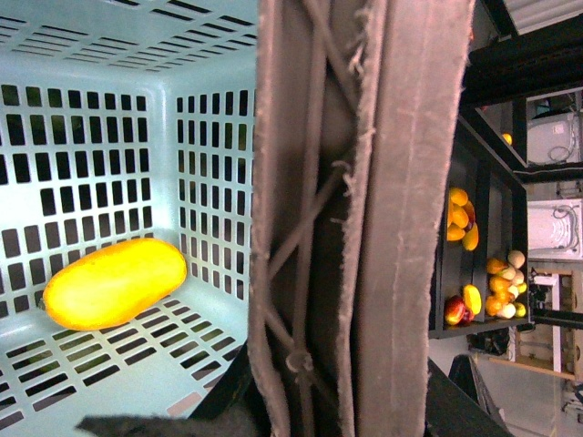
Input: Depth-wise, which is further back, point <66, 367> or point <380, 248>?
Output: point <66, 367>
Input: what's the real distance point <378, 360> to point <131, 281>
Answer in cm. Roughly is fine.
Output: roughly 26 centimetres
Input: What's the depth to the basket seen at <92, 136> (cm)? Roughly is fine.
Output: roughly 28 centimetres
